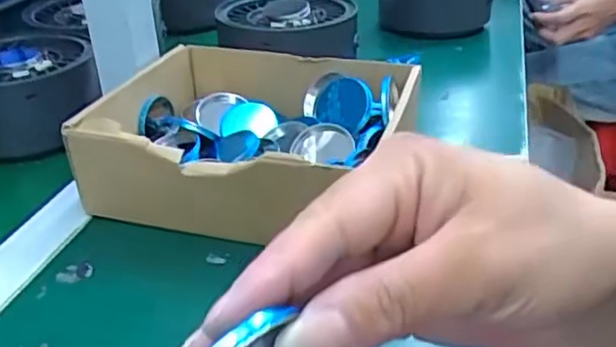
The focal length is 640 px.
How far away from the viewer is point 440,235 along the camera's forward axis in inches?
7.13

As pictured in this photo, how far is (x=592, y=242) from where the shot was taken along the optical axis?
0.190m

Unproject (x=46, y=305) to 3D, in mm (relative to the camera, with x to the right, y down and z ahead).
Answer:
(-154, 78, 375)

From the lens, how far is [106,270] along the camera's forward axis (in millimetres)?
401

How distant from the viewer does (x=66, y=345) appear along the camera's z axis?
34.7 centimetres

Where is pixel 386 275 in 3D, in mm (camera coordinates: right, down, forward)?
(22, 28, 177)

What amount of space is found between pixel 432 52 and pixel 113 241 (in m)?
0.441

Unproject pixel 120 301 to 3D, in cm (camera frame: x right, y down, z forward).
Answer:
(-11.0, 7.6, 37.7)

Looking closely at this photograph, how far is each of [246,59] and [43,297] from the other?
258mm

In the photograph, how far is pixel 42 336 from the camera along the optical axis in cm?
35.1

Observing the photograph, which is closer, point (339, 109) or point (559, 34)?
point (339, 109)

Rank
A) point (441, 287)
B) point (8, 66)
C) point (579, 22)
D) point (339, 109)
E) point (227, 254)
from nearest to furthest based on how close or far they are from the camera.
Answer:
point (441, 287)
point (227, 254)
point (339, 109)
point (8, 66)
point (579, 22)

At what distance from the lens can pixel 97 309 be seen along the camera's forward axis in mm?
372

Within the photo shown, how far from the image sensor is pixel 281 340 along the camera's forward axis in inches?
6.53

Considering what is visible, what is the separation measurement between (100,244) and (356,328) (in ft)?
0.972

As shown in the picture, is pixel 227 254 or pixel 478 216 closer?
pixel 478 216

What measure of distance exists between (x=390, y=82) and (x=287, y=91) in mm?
124

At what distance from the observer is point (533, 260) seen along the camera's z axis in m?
0.178

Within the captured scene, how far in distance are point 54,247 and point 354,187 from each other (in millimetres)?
309

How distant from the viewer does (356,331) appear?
0.172 m

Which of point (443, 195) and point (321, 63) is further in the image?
point (321, 63)

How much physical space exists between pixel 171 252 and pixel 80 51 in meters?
0.253

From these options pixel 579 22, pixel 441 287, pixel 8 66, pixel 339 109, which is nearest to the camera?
pixel 441 287
